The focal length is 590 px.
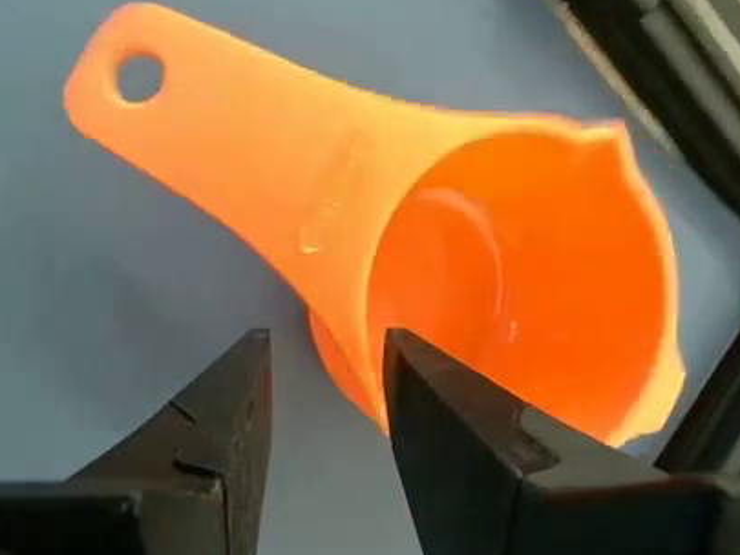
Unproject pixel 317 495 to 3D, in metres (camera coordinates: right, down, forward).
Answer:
(-0.014, 0.056, 0.153)

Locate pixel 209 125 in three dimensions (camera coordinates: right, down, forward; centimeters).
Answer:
(-2.8, -2.7, 10.2)

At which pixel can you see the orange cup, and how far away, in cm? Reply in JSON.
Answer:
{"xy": [472, 282], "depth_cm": 15.3}

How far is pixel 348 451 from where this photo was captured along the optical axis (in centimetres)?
15.6

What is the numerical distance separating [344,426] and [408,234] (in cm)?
5.2

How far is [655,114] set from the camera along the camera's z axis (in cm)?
18.7

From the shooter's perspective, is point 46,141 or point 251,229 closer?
point 251,229

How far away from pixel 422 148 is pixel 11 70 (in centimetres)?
9.3

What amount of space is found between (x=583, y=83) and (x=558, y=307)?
71 mm

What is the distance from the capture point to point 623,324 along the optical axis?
0.14 m

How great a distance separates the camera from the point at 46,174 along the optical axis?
0.413 feet

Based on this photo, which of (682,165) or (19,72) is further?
(682,165)

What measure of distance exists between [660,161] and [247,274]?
0.421ft

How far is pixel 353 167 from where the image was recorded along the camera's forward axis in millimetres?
102

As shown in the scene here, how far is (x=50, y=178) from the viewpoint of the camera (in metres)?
0.13

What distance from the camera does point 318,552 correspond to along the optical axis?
15.4 centimetres

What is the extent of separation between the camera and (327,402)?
153 mm
